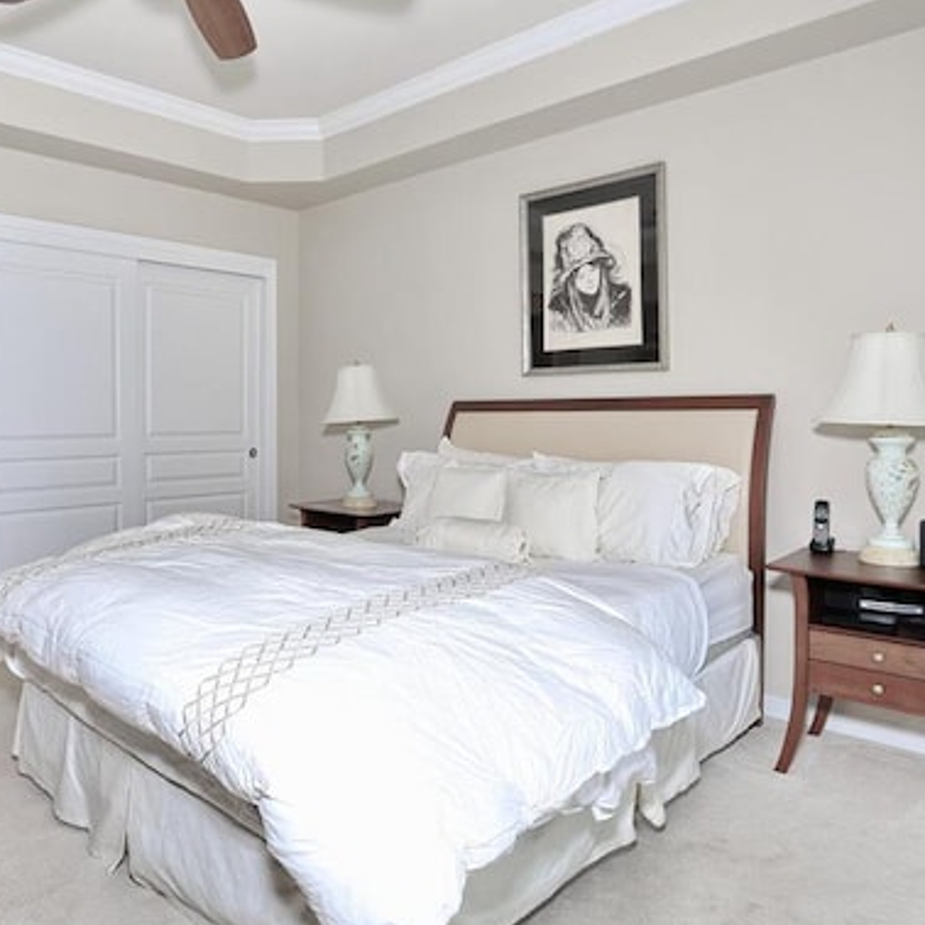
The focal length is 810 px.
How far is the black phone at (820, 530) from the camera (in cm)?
291.2
